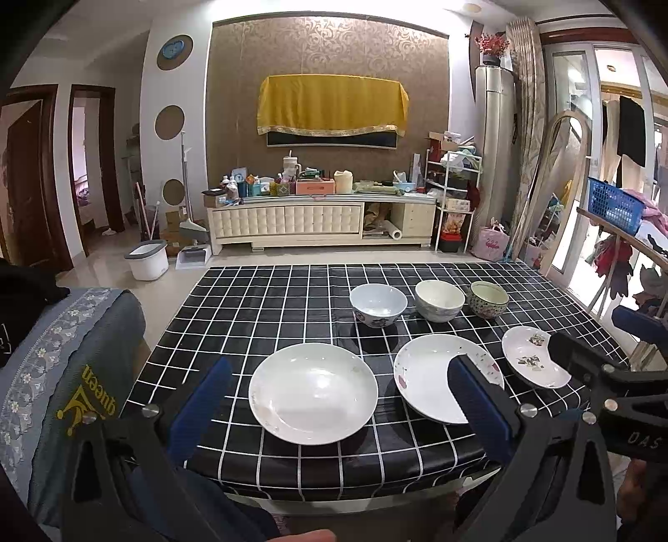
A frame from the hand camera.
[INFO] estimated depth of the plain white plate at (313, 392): 13.5 inches
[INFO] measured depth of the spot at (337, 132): 67.1 inches
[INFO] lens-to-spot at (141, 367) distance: 22.4 inches
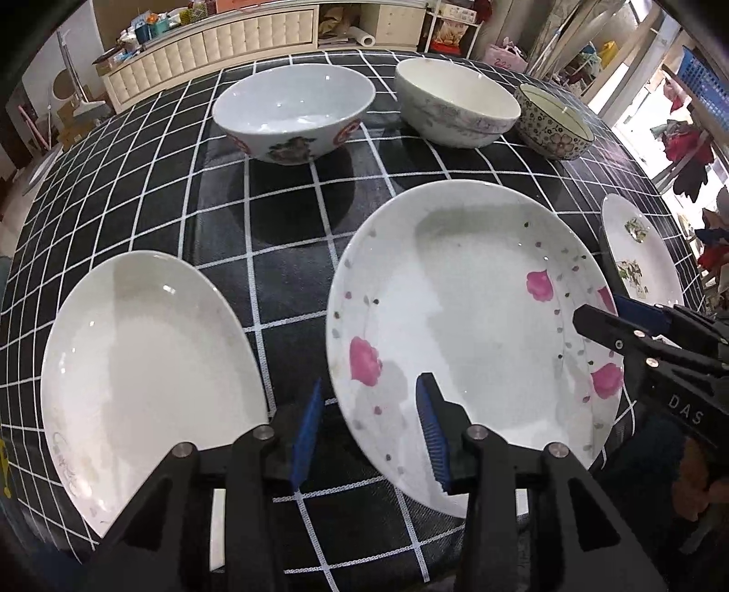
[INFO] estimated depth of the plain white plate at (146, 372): 4.5 inches
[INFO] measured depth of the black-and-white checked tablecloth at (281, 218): 6.5 inches
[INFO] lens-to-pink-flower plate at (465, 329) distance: 5.8 inches
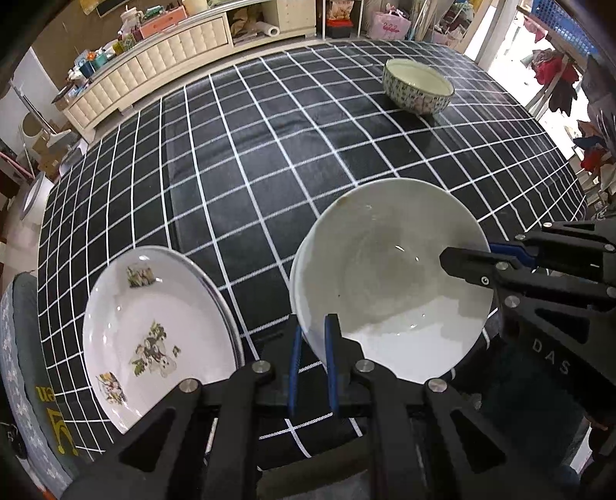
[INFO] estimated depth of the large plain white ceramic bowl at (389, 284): 5.8 inches
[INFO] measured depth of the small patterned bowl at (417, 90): 8.2 inches
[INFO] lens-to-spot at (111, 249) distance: 8.3 inches
